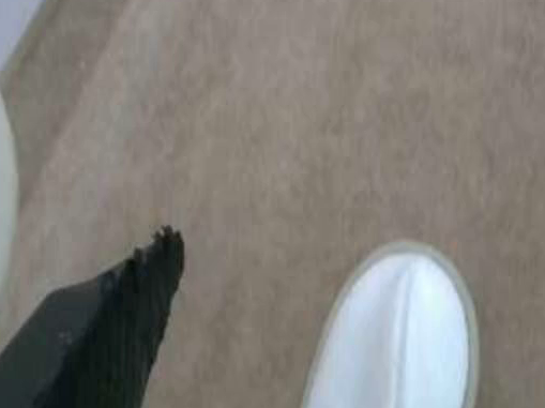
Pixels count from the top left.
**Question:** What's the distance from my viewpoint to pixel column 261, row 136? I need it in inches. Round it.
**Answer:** 20

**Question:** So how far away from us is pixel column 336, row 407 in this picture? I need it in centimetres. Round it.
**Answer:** 32

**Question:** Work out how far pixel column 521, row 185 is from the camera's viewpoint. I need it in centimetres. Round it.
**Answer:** 36

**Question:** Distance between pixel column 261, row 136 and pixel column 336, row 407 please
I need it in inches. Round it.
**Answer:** 9

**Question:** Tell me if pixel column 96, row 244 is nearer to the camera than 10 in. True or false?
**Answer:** false

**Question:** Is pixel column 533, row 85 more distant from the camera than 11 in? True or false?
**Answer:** true

